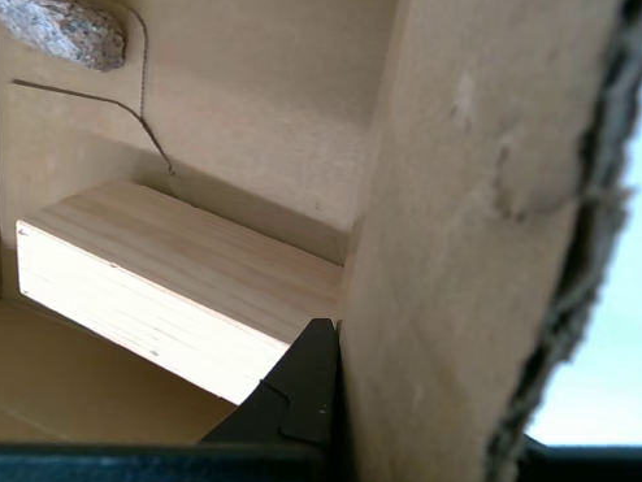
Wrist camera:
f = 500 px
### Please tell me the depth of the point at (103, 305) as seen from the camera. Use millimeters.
approx. 213 mm

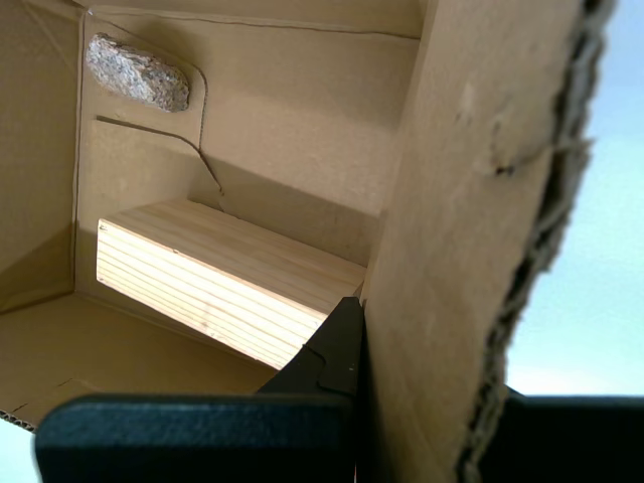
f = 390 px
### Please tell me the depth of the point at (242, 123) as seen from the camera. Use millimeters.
approx. 256 mm

